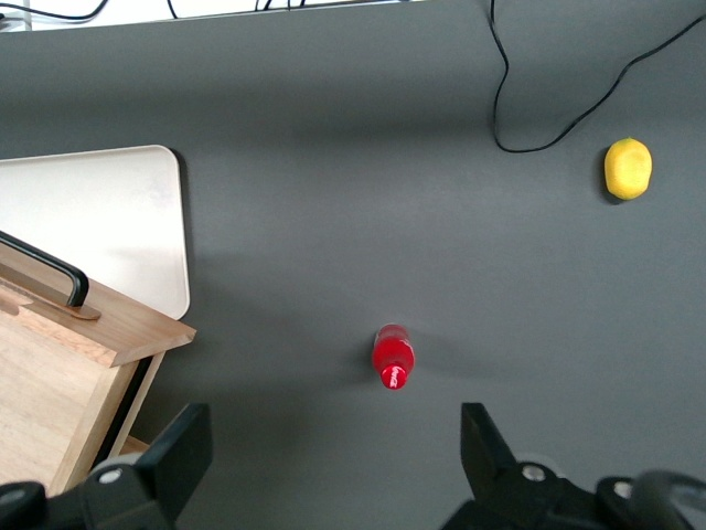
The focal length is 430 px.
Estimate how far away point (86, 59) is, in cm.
64.3
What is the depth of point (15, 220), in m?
0.659
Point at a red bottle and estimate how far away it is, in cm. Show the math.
Pixel: (393, 356)
Edges: (372, 357), (415, 357)
Span in the image = 415 − 372 = 43 px
Physical span ≈ 5.1 cm
Distance from the camera = focal length × physical span / span in the image = 430 × 5.1 / 43 = 51.0 cm
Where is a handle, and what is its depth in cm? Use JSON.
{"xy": [73, 274], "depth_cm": 38.1}
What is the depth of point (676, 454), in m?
0.611
